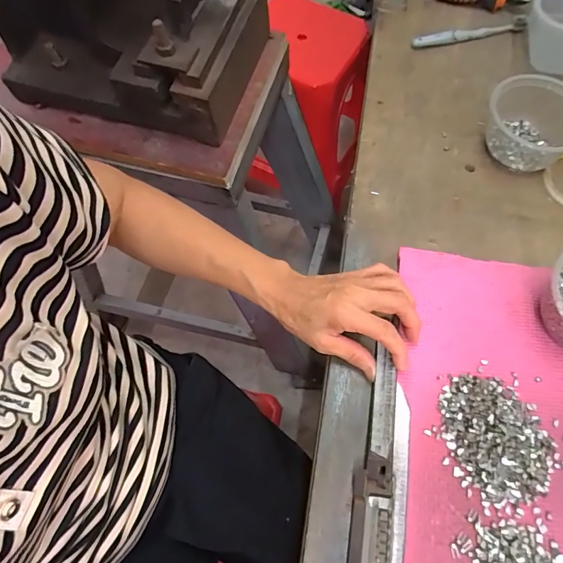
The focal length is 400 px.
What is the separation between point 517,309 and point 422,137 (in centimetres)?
24.5

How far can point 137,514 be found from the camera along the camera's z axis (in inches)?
16.15

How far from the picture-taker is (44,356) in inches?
10.59

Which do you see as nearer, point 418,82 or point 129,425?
point 129,425

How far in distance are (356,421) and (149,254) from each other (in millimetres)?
261

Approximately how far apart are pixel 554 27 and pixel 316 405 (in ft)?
2.900

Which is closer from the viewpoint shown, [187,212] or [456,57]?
[187,212]

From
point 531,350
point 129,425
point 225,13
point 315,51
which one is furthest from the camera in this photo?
point 315,51

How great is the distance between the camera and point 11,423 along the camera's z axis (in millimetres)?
242

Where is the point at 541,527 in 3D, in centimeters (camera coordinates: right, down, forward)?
(21.2, 20.0, 29.8)

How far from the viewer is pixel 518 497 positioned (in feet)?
1.006

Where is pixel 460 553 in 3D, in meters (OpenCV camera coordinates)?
(0.143, 0.216, 0.296)

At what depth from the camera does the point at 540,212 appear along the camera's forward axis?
0.438m

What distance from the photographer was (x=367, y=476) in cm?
32.0

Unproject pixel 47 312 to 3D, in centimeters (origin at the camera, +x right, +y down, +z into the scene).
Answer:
(-15.1, 2.1, 27.9)

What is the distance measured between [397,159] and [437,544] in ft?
1.324

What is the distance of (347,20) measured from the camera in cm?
95.7

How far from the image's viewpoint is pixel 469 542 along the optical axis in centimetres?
29.9

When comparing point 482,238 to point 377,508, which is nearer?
point 377,508

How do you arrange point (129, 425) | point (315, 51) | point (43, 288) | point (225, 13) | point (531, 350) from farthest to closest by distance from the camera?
1. point (315, 51)
2. point (225, 13)
3. point (129, 425)
4. point (531, 350)
5. point (43, 288)

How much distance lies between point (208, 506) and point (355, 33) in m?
0.981

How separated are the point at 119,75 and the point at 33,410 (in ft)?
1.318

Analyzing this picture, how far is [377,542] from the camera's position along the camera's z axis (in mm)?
299
